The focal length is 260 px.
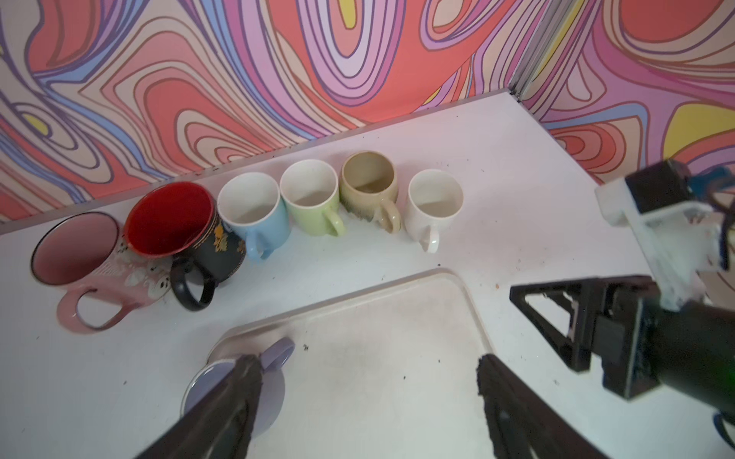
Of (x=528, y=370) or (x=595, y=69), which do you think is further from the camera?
(x=595, y=69)

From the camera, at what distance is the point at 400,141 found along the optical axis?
21.87 inches

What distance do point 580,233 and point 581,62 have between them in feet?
1.152

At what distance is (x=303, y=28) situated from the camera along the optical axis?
0.411 m

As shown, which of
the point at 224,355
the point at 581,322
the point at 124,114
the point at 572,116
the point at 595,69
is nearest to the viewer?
the point at 581,322

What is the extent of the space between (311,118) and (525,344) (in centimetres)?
53.4

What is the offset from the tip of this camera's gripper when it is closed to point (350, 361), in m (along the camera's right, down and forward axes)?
(-0.026, 0.124, 0.260)

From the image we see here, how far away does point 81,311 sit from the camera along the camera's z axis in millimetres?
374

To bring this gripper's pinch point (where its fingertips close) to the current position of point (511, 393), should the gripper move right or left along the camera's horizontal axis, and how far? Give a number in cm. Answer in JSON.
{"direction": "right", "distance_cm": 4.1}

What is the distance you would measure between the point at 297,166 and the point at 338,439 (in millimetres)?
341

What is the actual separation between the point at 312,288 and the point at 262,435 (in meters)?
0.177

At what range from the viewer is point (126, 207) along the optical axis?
1.496 feet

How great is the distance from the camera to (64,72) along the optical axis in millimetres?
341

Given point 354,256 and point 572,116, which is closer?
point 354,256

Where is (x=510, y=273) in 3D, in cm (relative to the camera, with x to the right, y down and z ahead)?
(23.1, 7.5, 42.4)

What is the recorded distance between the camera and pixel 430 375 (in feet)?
1.147

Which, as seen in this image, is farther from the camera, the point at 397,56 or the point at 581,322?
the point at 397,56

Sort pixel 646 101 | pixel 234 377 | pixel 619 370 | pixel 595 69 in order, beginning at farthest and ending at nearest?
1. pixel 595 69
2. pixel 646 101
3. pixel 619 370
4. pixel 234 377

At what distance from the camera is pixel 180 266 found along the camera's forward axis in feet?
0.997

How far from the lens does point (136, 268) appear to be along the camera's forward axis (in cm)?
32.6

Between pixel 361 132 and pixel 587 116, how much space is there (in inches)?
19.50

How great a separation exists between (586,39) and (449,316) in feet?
1.943

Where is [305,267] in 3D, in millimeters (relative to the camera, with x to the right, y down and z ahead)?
(-105, 64, 416)

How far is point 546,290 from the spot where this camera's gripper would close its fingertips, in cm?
19.9

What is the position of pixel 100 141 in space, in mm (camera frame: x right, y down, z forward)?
(-438, -127, 416)

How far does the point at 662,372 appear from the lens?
0.547 ft

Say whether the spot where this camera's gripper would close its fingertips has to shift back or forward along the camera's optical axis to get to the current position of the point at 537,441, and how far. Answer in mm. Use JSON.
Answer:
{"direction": "back", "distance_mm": 31}
